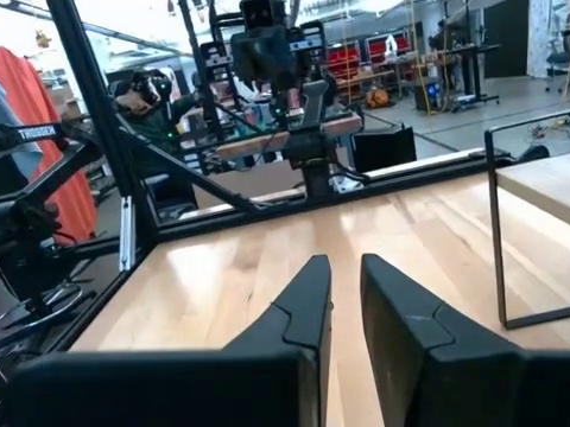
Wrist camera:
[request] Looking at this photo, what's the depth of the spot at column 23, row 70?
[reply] The distance from the camera to the spot at column 23, row 70 is 302.6 cm.
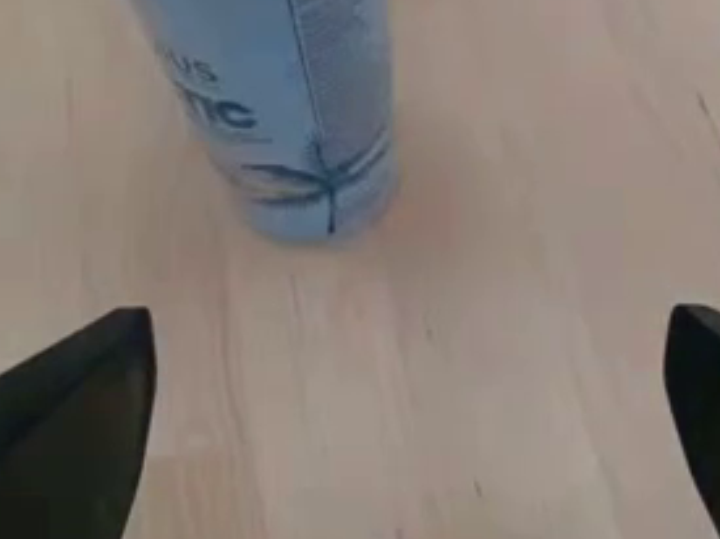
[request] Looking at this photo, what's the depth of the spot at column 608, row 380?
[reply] The distance from the camera to the spot at column 608, row 380 is 24.9 cm.
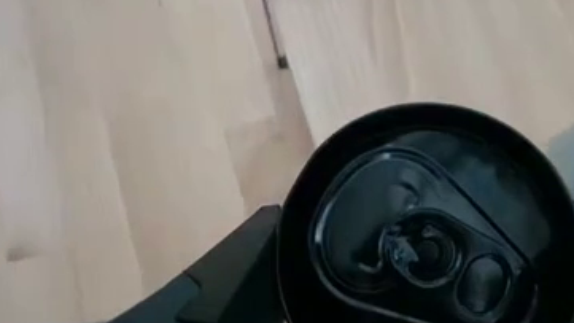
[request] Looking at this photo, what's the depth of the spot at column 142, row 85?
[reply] The distance from the camera to the spot at column 142, row 85 is 47.2 cm.
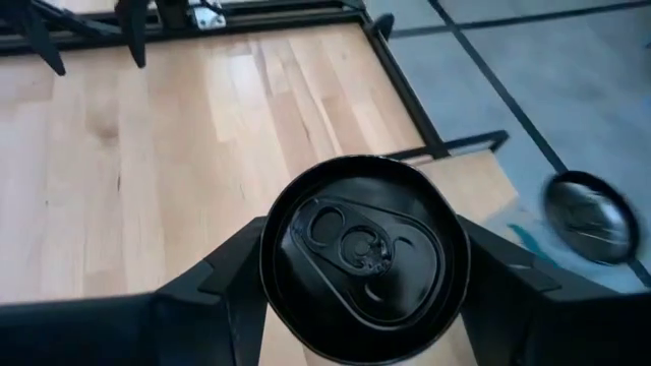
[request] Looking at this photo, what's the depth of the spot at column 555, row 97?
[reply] The distance from the camera to the spot at column 555, row 97 is 186.4 cm.
